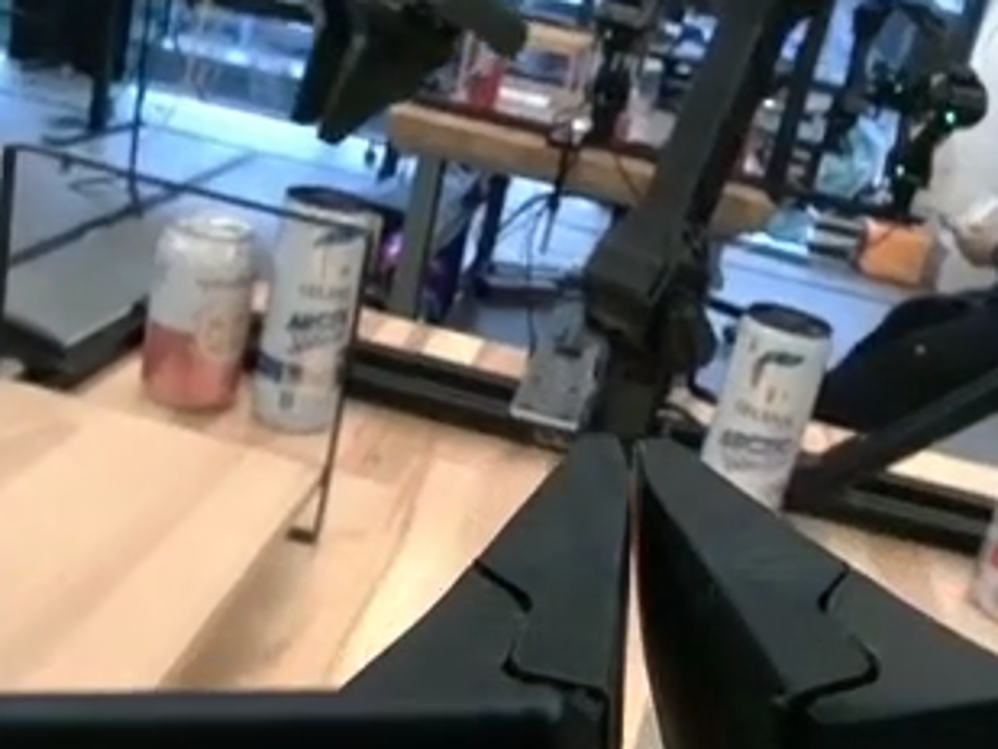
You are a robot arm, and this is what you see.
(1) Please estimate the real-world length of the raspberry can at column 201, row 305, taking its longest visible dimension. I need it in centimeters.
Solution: 12.8
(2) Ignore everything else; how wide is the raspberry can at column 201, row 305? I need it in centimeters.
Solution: 6.5
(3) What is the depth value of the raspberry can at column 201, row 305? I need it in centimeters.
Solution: 66.9
